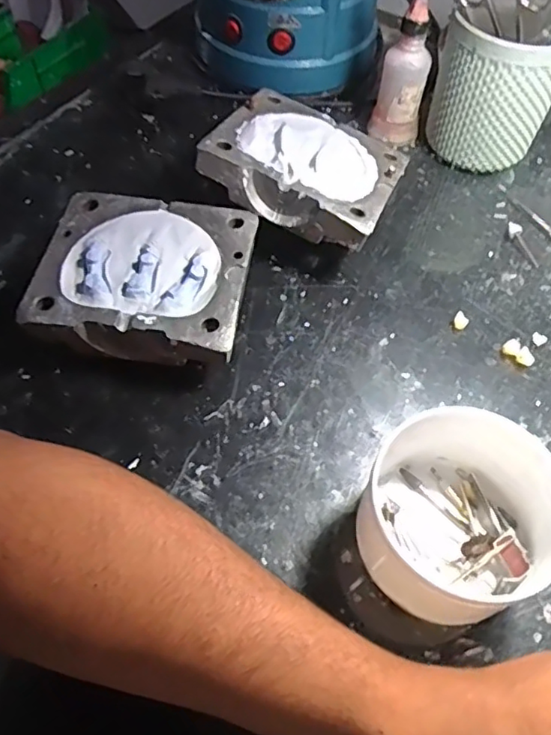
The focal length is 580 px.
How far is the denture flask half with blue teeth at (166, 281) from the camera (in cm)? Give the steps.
Edges: (39, 263), (243, 294)
True size ≈ 13.5 cm
Apparent size = √((243 - 39)² + (294 - 263)²) = 206 px
Distance from the camera = focal length × true size / apparent size = 580 × 13.5 / 206 = 38.0 cm
